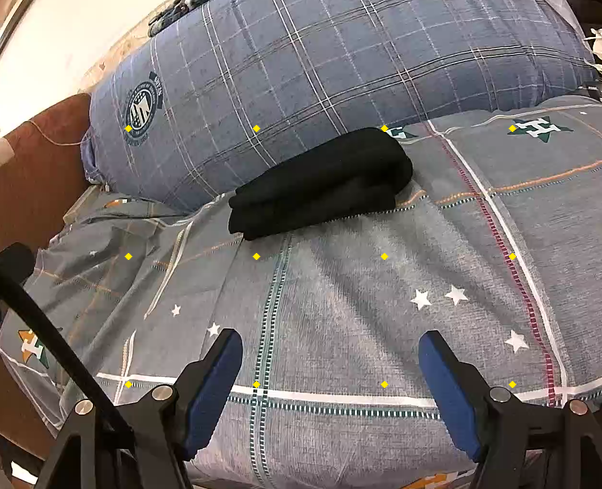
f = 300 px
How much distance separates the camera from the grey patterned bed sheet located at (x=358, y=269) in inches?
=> 10.6
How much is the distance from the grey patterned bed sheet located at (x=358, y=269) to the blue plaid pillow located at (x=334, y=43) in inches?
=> 17.6
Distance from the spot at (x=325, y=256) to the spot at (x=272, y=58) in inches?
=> 16.9
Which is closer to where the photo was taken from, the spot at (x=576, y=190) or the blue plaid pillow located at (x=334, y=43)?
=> spot at (x=576, y=190)
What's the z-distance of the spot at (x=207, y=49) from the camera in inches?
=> 20.0
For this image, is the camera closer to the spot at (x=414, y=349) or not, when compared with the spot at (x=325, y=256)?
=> Yes.
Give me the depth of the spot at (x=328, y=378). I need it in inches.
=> 8.4
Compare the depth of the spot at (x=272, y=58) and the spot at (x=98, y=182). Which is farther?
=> spot at (x=98, y=182)
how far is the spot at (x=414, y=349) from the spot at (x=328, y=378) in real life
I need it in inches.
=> 2.8
